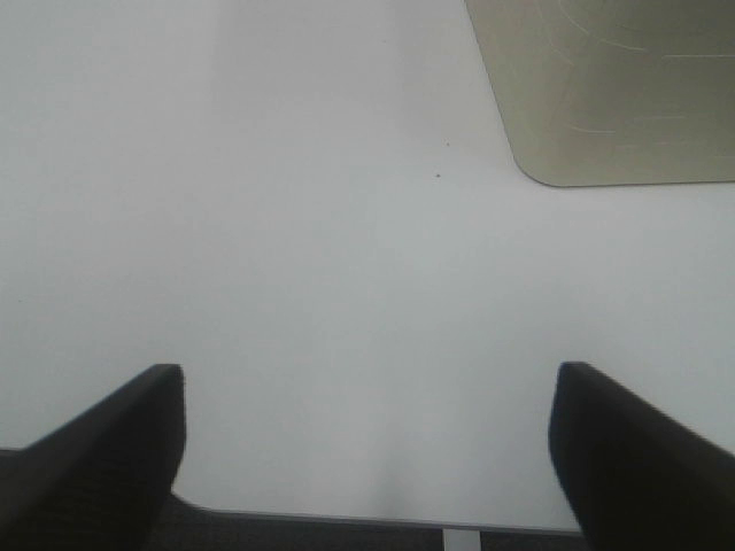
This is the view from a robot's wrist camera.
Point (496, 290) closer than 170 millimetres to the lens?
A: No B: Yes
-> A
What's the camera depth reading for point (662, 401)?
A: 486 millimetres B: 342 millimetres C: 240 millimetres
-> B
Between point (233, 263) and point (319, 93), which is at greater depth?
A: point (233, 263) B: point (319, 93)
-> B
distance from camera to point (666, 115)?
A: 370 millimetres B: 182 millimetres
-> A
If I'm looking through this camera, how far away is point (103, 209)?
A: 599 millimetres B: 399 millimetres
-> B
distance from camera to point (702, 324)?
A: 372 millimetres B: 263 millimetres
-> A
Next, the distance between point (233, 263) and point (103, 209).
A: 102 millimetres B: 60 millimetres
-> A
